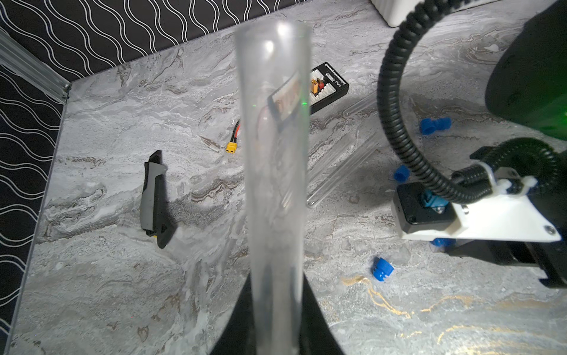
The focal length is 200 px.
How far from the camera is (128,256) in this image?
0.894ft

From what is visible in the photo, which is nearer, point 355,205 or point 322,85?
point 355,205

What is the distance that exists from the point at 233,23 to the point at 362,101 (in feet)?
1.28

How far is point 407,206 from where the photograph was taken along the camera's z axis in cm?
15.7

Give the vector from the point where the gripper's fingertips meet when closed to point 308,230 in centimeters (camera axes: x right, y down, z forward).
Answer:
(3.7, 2.6, 16.5)

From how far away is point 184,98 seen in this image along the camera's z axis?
0.39 meters

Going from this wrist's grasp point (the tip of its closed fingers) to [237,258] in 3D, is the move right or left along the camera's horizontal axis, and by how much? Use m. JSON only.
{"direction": "left", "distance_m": 0.055}

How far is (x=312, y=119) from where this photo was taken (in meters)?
0.33

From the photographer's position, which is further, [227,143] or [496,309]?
[227,143]

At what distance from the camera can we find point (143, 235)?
0.28 metres

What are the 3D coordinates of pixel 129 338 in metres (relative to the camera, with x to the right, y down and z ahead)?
(-0.177, 0.188, 0.233)

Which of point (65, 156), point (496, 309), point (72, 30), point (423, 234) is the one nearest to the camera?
point (423, 234)

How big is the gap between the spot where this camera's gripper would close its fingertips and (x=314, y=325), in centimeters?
3.1

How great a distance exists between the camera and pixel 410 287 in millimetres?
222

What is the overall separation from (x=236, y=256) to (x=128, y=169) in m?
0.24

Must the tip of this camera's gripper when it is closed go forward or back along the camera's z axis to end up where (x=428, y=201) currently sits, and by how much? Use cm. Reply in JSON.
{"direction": "forward", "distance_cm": 5.6}

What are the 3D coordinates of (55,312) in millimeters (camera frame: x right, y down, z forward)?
(-288, 174, 255)

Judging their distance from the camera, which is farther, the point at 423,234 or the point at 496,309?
the point at 496,309

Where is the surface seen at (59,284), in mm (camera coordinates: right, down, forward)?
(-299, 148, 269)

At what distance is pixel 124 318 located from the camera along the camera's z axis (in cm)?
24.2

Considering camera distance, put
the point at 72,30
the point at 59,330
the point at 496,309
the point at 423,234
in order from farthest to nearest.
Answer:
the point at 72,30 → the point at 59,330 → the point at 496,309 → the point at 423,234

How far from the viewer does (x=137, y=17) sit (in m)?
0.44

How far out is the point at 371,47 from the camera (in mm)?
391

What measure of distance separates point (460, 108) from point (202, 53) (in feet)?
1.65

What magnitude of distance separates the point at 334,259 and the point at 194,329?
180 millimetres

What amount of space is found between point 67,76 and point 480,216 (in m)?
0.78

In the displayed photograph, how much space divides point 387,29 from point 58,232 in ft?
2.20
